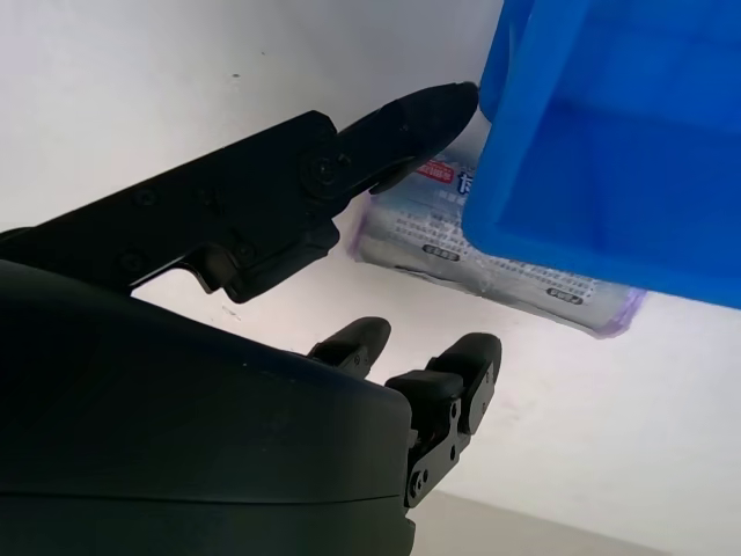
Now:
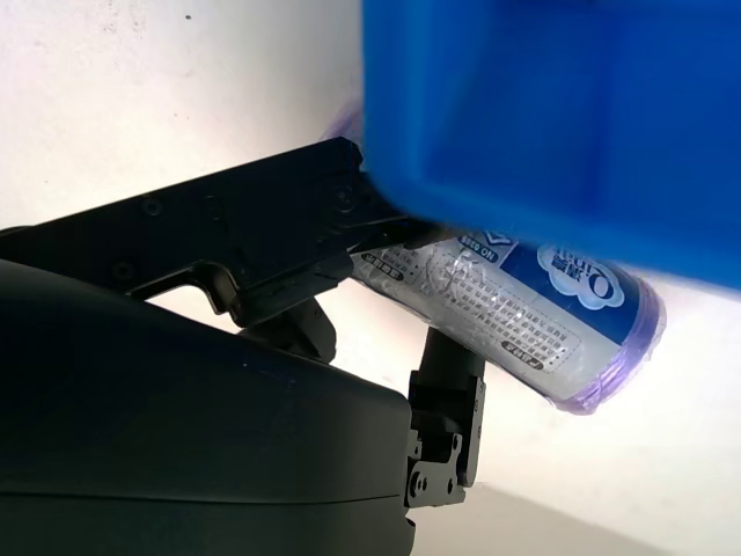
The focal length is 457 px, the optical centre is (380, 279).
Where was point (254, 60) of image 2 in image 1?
[300, 107]
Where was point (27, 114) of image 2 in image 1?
[35, 146]
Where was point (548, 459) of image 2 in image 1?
[509, 451]
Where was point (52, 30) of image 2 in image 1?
[97, 74]
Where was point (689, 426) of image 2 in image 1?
[628, 401]
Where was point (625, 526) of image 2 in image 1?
[572, 508]
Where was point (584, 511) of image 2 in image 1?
[536, 500]
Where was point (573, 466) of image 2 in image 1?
[531, 455]
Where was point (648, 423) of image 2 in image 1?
[597, 403]
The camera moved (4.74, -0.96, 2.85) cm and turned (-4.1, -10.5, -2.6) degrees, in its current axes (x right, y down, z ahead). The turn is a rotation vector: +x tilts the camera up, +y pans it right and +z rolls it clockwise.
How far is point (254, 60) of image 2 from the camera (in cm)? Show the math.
Same point in image 1: (300, 107)
Lens distortion: small
Without the rotation = (300, 107) rotated by (4.1, 10.5, 2.6) degrees = (392, 70)
Parallax in x = 392 - 254 = 138 px
Pixels from centre = 392 - 380 = 12 px
Depth = (focal length × move right - pixels from centre × move ahead) / parallax = (457 × 4.74 - 12 × 2.85) / 138 = (2166.18 - 34.2) / 138 = 2131.98 / 138 = 15.4 cm
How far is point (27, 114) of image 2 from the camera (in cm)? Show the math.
Same point in image 1: (35, 146)
Lens distortion: small
Without the rotation = (35, 146) rotated by (4.1, 10.5, 2.6) degrees = (152, 114)
Parallax in x = 152 - 27 = 125 px
Pixels from centre = 152 - 380 = -228 px
Depth = (focal length × move right - pixels from centre × move ahead) / parallax = (457 × 4.74 - (-228) × 2.85) / 125 = (2166.18 - (-649.8)) / 125 = 2815.98 / 125 = 22.5 cm
